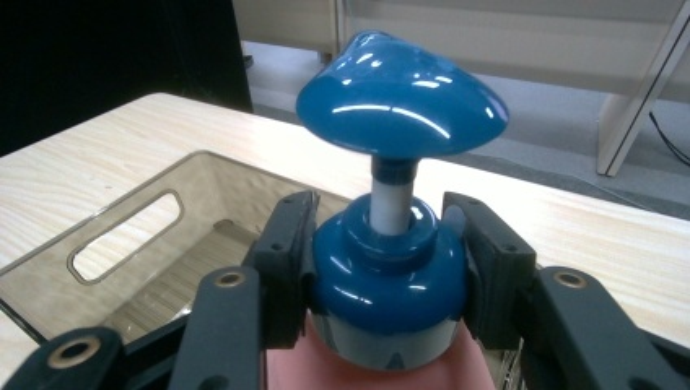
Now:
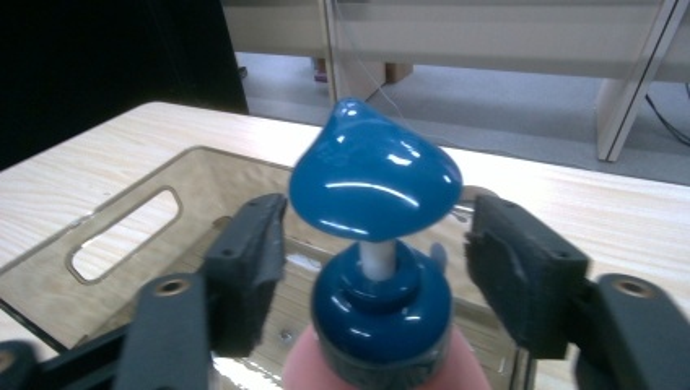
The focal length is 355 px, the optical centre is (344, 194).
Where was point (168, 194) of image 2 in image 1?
[171, 196]
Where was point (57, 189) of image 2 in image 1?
[59, 178]
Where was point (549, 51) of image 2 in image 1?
[556, 62]
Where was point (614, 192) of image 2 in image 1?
[610, 220]
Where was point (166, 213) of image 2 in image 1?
[169, 214]
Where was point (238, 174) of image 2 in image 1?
[242, 181]
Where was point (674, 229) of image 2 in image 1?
[666, 263]
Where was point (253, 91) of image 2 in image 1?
[257, 81]
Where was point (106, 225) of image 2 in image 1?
[111, 225]
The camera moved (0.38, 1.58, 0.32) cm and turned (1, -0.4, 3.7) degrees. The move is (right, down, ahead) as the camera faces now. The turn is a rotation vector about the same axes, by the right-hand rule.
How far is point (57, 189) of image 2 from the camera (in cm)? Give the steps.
Same point in image 1: (59, 178)
Lens distortion: small
With the camera's turn undone = (59, 178) rotated by (-1, 0.4, -3.7) degrees = (63, 203)
Shift in y = 203 - 189 = 14 px
Pixels from centre = 203 - 194 = 9 px
Depth = (focal length × move down - pixels from centre × move ahead) / shift = (355 × 1.58 - 9 × 0.32) / 14 = (560.9 - 2.88) / 14 = 558.02 / 14 = 39.9 cm
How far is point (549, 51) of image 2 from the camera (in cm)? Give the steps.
Same point in image 1: (556, 62)
Lens distortion: small
With the camera's turn undone = (556, 62) rotated by (-1, 0.4, -3.7) degrees = (549, 55)
Shift in y = 55 - 51 = 4 px, too small to triangulate
Depth ≈ 144.0 cm
